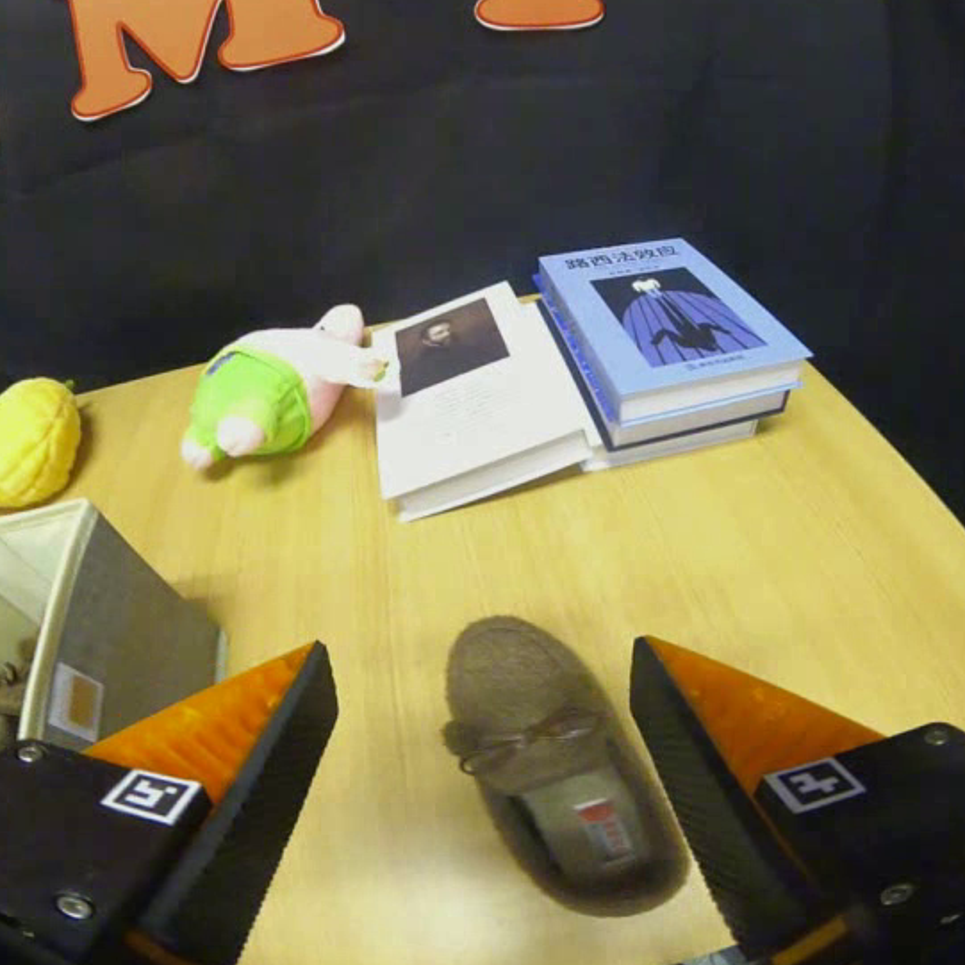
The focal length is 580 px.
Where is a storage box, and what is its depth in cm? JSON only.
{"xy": [8, 578], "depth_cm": 29.2}
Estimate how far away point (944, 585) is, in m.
0.315
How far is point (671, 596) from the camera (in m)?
0.363
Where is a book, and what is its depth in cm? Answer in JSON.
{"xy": [484, 418], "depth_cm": 46.3}
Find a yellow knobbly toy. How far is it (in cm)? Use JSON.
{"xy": [15, 457], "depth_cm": 49.2}
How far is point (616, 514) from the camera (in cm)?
43.2
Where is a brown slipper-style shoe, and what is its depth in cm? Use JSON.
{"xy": [546, 757], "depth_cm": 23.3}
